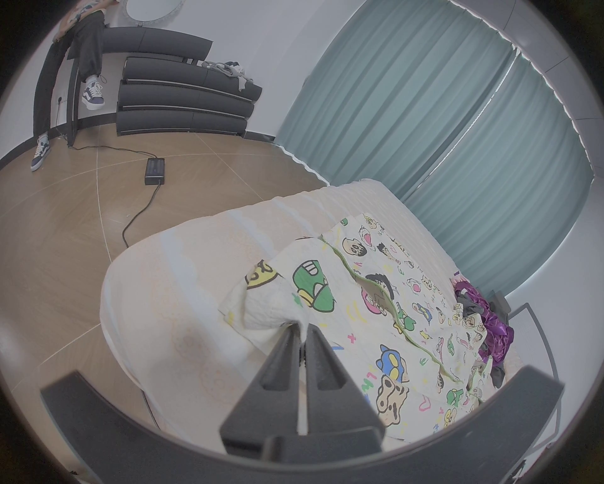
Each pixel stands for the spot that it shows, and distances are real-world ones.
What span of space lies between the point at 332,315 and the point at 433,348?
188mm

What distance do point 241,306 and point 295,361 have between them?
0.174 feet

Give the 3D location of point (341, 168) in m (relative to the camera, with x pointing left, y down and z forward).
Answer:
(-0.425, -0.791, 1.644)

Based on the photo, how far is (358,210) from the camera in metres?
0.382

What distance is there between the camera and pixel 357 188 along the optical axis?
22.76 inches

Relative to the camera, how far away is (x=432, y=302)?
284mm

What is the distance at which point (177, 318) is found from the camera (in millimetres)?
77

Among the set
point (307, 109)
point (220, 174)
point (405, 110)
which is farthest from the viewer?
point (307, 109)

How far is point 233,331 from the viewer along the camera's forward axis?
0.291ft

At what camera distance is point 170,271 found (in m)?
0.094

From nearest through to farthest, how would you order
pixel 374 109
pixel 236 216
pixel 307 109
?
pixel 236 216 < pixel 374 109 < pixel 307 109

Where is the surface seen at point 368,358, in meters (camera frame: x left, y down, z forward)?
(-0.057, 0.100, 0.115)

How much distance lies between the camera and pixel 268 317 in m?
0.094

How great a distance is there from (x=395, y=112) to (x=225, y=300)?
186.3 centimetres

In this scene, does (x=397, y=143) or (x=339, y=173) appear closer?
(x=397, y=143)

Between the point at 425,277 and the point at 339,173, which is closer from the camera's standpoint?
the point at 425,277

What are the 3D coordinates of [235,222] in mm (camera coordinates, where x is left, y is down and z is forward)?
(68, -20, 161)

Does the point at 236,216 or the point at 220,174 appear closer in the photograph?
the point at 236,216

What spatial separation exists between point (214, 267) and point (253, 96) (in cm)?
180.1

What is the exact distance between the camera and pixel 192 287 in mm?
94

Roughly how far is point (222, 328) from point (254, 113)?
1.927 metres

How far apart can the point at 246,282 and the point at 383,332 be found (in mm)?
146

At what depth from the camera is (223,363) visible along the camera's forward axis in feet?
0.239
